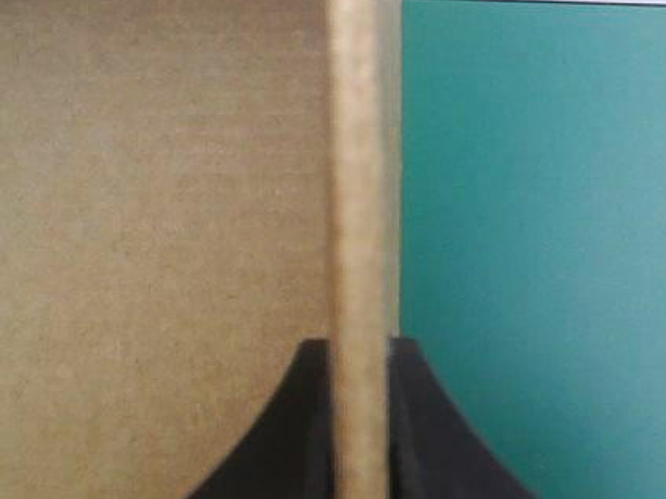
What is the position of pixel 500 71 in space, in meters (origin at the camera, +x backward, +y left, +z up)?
(-0.465, -0.102, 0.109)

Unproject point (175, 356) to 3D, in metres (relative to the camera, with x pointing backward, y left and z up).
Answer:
(-0.172, 0.034, -0.023)

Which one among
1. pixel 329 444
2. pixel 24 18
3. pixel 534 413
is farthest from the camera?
pixel 534 413

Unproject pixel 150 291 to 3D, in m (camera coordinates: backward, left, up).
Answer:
(-0.171, 0.040, -0.009)

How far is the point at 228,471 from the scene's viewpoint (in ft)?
0.275

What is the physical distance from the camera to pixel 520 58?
0.464 meters

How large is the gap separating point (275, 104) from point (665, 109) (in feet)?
1.058

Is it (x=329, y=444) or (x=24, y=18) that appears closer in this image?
(x=329, y=444)

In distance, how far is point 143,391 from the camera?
6.87 inches

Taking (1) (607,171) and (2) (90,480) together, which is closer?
(2) (90,480)

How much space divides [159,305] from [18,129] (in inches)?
1.95

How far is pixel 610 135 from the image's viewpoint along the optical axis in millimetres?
423

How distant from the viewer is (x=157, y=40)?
16.4 cm

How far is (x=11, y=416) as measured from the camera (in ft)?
0.592

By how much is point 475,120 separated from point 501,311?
4.78 inches

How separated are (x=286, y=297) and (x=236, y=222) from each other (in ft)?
0.064

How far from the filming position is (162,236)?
169 mm

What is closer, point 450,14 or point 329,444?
point 329,444

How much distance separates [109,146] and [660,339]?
0.297 meters

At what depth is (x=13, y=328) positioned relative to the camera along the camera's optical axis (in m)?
0.177

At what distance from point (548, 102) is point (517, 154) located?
1.46 inches

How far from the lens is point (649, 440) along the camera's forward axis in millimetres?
360

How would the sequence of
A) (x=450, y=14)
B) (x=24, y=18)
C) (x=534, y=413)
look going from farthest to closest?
1. (x=450, y=14)
2. (x=534, y=413)
3. (x=24, y=18)
